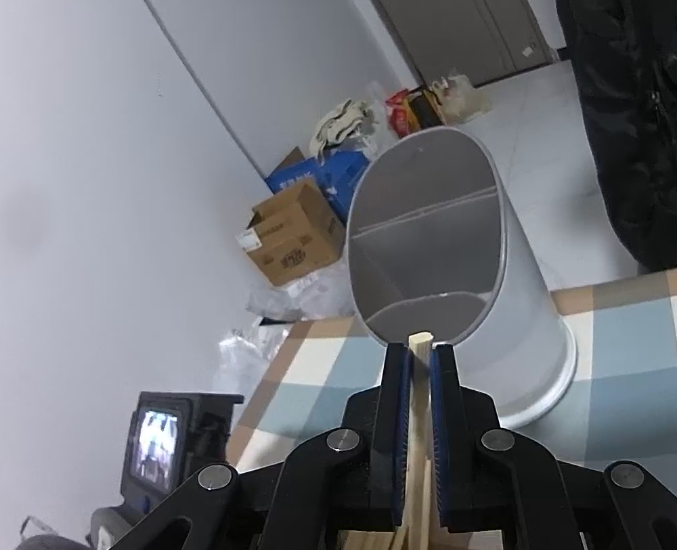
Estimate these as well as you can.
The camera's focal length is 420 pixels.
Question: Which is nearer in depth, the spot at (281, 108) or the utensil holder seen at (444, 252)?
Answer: utensil holder seen at (444, 252)

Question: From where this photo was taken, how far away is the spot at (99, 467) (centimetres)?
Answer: 89

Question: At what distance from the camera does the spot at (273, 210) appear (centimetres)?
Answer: 137

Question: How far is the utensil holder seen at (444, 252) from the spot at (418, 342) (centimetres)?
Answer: 13

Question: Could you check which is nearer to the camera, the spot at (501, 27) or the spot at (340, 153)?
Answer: spot at (340, 153)

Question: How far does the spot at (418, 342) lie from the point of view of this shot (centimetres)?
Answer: 13

